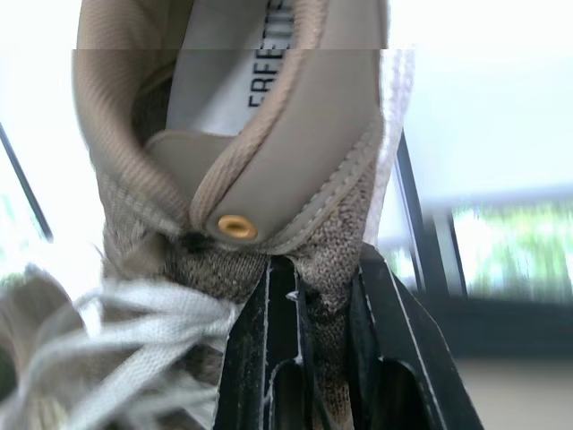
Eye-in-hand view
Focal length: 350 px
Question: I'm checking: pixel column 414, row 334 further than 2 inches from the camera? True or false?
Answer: true

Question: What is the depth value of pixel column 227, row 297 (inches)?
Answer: 3.3 inches

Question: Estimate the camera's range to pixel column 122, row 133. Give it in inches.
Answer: 2.7 inches

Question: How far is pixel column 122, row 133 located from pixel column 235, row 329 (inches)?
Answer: 1.7 inches

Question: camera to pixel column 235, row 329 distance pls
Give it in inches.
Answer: 2.6 inches

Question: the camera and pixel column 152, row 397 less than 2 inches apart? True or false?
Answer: false

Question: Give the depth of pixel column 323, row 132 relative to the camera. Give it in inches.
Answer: 2.6 inches

